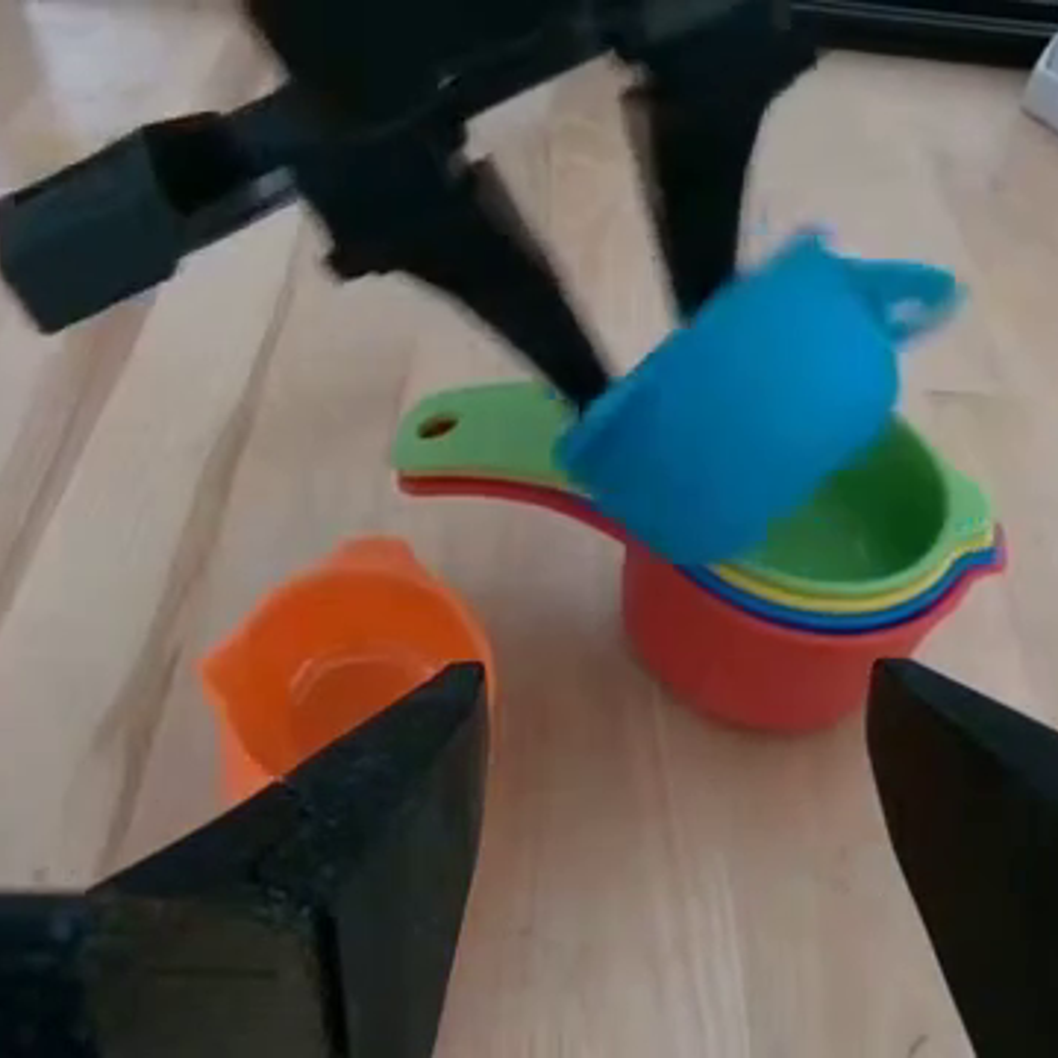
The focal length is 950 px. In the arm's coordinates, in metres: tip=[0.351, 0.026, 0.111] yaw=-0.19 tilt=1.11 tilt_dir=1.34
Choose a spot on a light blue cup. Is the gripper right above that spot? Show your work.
Light blue cup: at (712, 439)
Where the gripper would land: (589, 1017)
Gap right in the image ≈ 0.011 m
Gap up in the image ≈ 0.058 m
Image right, in the arm's axes = (cos(yaw), sin(yaw)) = (cos(-0.19), sin(-0.19)) = (0.982, -0.189)
Image up, in the arm's axes = (-sin(yaw), cos(yaw)) = (0.189, 0.982)
Move = gap right × image right + gap up × image up = 0.011 × (0.982, -0.189) + 0.058 × (0.189, 0.982) = (0.022, 0.055) m
Target = tip + move = (0.351, 0.026) + (0.022, 0.055) = (0.373, 0.081) m
Length of the move = √(0.022² + 0.055²) = 0.059 m
Lined up (within 0.02 m)? 0.059 ≥ 0.02, so no
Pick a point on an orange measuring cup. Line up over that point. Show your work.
Orange measuring cup: at (360, 627)
Where the gripper would land: (589, 1017)
Gap right in the image ≈ -0.058 m
Gap up in the image ≈ 0.079 m
Image right, in the arm's axes = (cos(yaw), sin(yaw)) = (cos(-0.19), sin(-0.19)) = (0.982, -0.189)
Image up, in the arm's axes = (-sin(yaw), cos(yaw)) = (0.189, 0.982)
Move = gap right × image right + gap up × image up = -0.058 × (0.982, -0.189) + 0.079 × (0.189, 0.982) = (-0.042, 0.089) m
Target = tip + move = (0.351, 0.026) + (-0.042, 0.089) = (0.309, 0.115) m
Length of the move = √((-0.042)² + 0.089²) = 0.098 m
Already lined up (within 0.02 m)? 0.098 ≥ 0.02, so no
